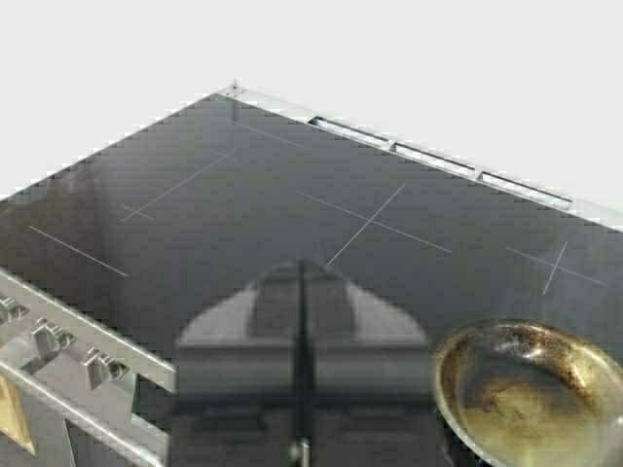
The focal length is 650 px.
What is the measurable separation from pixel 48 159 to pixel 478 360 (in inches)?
23.55

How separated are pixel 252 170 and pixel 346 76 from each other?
0.23m

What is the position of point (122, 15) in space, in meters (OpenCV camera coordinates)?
(-0.297, -0.376, 1.015)

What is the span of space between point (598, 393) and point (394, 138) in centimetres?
51.4

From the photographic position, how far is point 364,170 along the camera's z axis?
35.06 inches

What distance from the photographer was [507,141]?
0.90 metres

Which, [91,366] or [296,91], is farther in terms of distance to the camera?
[296,91]

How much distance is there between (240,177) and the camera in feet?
2.77

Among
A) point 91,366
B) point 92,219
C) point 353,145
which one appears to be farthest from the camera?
point 353,145

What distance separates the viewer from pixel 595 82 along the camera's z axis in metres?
0.80

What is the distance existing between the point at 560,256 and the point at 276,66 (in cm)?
53.0

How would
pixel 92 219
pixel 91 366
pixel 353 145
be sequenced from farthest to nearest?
pixel 353 145 > pixel 92 219 > pixel 91 366

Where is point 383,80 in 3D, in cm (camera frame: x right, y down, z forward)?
(10.5, -25.4, 94.6)

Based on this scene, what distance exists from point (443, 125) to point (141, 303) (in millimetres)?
522

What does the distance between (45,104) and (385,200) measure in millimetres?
531

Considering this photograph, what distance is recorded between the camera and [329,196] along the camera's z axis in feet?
2.71

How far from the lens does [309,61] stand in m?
0.99

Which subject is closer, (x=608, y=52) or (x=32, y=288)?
(x=32, y=288)

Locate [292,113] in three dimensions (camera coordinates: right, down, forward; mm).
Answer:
(-30, -222, 1021)

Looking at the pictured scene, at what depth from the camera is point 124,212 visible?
757 mm

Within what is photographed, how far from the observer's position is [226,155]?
0.89m

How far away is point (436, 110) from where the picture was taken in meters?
0.93
